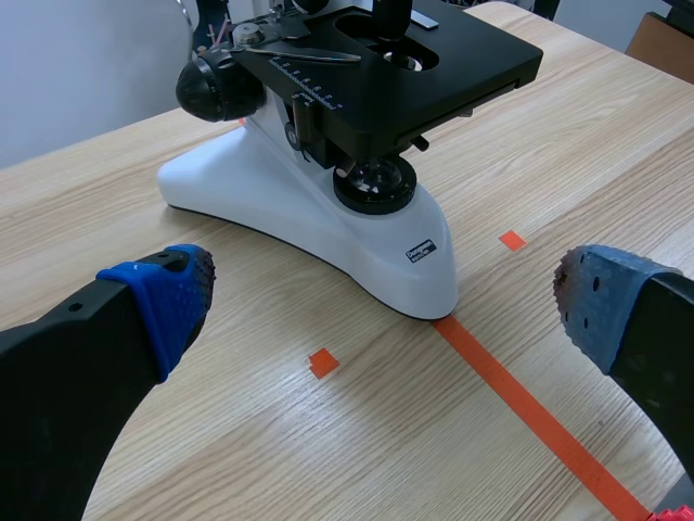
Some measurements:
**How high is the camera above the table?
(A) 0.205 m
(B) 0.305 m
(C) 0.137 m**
(B) 0.305 m

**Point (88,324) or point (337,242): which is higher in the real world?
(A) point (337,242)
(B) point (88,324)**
(B) point (88,324)

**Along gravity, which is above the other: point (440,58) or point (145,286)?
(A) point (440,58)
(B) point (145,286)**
(B) point (145,286)

